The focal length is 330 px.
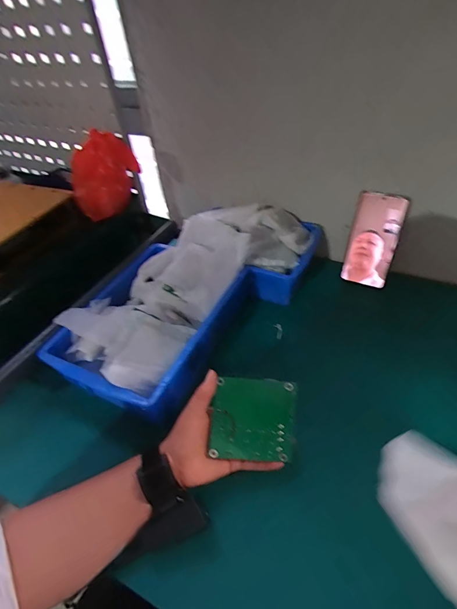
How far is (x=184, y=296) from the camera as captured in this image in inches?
20.16

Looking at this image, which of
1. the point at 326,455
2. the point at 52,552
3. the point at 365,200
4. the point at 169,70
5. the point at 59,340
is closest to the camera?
the point at 52,552

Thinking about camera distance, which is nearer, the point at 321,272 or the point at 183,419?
the point at 183,419

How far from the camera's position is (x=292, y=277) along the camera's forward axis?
0.567 m

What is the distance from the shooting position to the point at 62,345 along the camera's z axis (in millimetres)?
490

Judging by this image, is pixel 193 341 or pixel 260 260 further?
pixel 260 260

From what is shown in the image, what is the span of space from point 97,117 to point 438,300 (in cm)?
68.4

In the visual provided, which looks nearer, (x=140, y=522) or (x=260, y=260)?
(x=140, y=522)

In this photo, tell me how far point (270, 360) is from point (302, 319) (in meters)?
0.103

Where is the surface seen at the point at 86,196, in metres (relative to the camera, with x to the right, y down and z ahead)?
(-0.258, -0.198, 0.610)

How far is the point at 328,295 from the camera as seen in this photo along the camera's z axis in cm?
60.7

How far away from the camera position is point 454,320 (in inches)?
20.88

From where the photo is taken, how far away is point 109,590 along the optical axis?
20.82 inches

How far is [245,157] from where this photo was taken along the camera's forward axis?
0.674m

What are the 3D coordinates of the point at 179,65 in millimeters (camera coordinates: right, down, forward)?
(-96, -473, 663)

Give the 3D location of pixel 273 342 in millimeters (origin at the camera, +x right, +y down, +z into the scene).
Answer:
(74, 62, 548)

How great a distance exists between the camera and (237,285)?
539 millimetres

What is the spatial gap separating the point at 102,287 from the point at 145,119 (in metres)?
0.384

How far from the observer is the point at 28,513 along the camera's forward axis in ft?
1.133

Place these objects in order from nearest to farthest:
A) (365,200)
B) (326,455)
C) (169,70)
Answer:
(326,455)
(365,200)
(169,70)

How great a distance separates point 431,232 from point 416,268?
76 mm

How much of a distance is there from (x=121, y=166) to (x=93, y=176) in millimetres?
62

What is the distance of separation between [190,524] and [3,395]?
358mm
